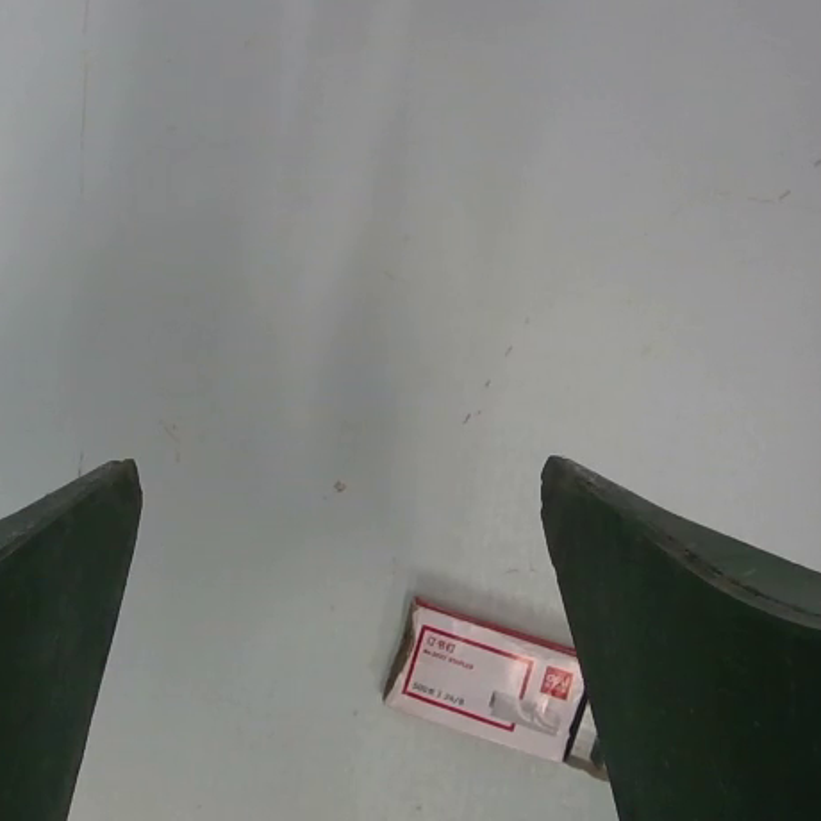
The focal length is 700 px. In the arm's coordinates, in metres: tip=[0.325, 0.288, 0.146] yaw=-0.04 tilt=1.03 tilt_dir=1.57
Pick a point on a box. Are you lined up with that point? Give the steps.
Box: at (493, 679)
Going straight down, the gripper lands at: (364, 486)
Error right in the image ≈ 0.047 m
Error up in the image ≈ -0.071 m
Image right, in the arm's axes = (cos(yaw), sin(yaw)) = (cos(-0.04), sin(-0.04)) = (0.999, -0.040)
Image up, in the arm's axes = (-sin(yaw), cos(yaw)) = (0.040, 0.999)
Move = error right · image right + error up · image up = 0.047 · (0.999, -0.040) + (-0.071) · (0.040, 0.999) = (0.044, -0.073) m
Goal = tip + move = (0.325, 0.288) + (0.044, -0.073) = (0.369, 0.215) m
Distance to move = √(0.044² + (-0.073)²) = 0.085 m
Lined up (within 0.02 m)? 0.085 ≥ 0.02, so no
